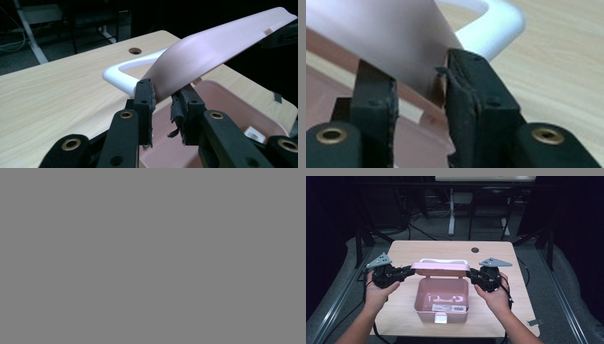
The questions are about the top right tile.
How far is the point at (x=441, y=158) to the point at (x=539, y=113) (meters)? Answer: I'd say 0.170 m.
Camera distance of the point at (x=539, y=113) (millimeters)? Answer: 387 mm, roughly.
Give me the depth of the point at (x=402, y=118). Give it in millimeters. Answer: Around 236 mm.
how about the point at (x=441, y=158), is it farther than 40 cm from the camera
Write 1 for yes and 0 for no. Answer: 0
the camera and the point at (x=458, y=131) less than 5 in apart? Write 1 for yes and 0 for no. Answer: 1
